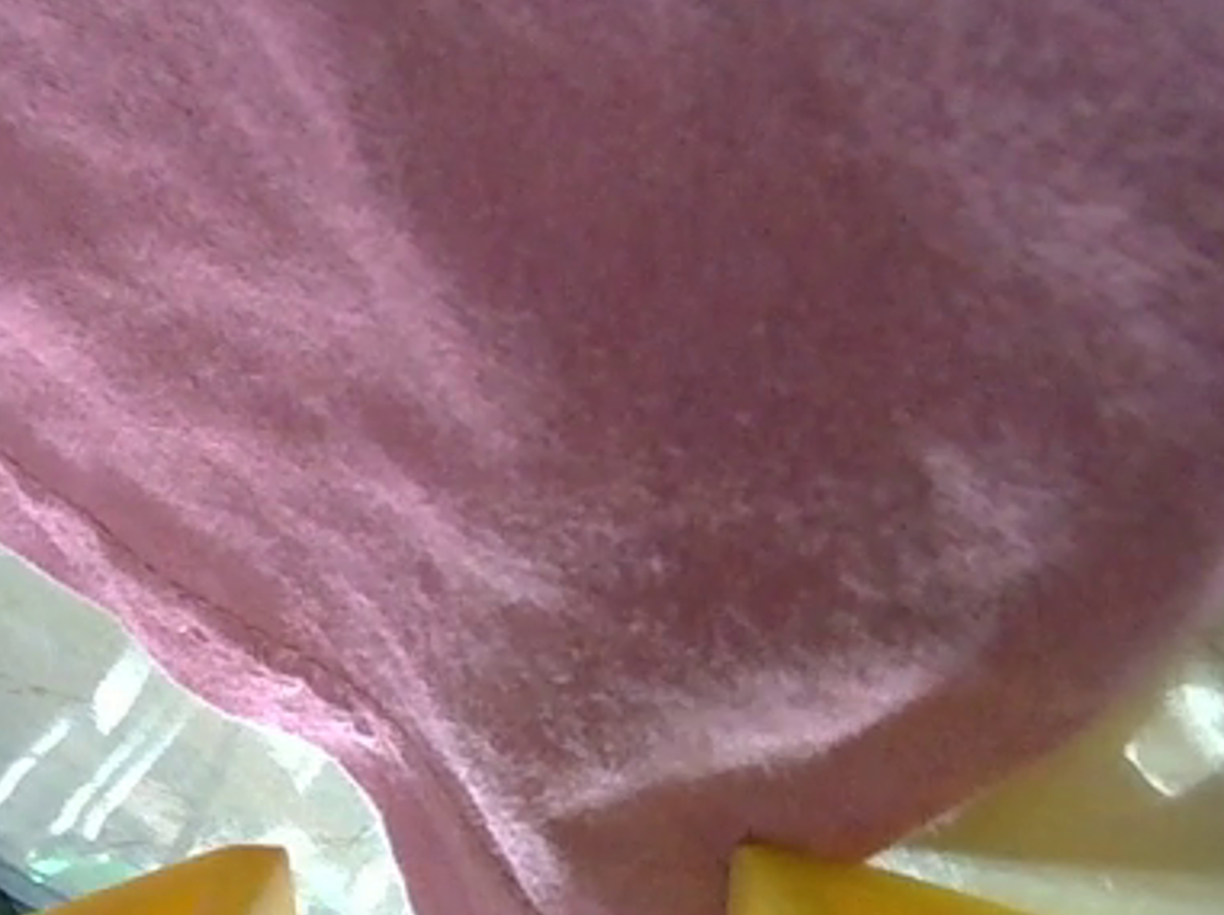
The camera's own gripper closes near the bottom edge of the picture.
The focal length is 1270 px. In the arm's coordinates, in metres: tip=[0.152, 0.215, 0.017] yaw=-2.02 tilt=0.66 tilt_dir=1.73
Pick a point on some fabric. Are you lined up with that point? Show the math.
Fabric: at (483, 216)
Spot straight below the gripper: (555, 840)
Offset right in the picture ≈ -0.011 m
Offset up in the picture ≈ 0.048 m
Picture right, in the arm's axes = (cos(yaw), sin(yaw)) = (cos(-2.02), sin(-2.02)) = (-0.434, -0.901)
Picture up, in the arm's axes = (-sin(yaw), cos(yaw)) = (0.901, -0.434)
Move = offset right × picture right + offset up × picture up = -0.011 × (-0.434, -0.901) + 0.048 × (0.901, -0.434) = (0.048, -0.011) m
Goal = tip + move = (0.152, 0.215) + (0.048, -0.011) = (0.200, 0.204) m
Length of the move = √(0.048² + (-0.011)²) = 0.049 m
Lined up (within 0.02 m)? 0.049 ≥ 0.02, so no
